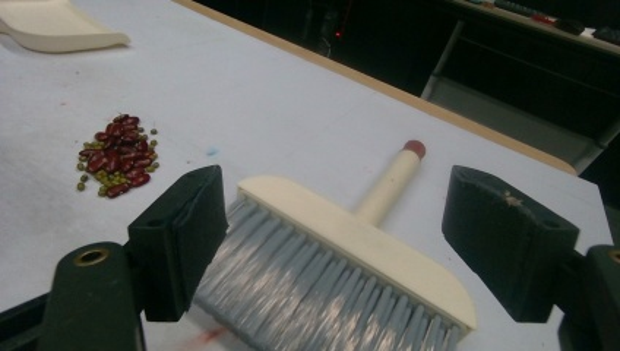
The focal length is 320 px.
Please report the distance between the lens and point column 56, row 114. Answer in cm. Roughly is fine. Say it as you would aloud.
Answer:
twenty-six centimetres
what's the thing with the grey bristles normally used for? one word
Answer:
sweeping
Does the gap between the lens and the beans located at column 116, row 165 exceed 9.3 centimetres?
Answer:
yes
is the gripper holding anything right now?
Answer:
no, its jaws are open and it doesn't seem to be gripping anything.
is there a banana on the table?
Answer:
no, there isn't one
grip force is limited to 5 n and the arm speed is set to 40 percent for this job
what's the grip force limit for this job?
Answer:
the grip force limit is 5 n.
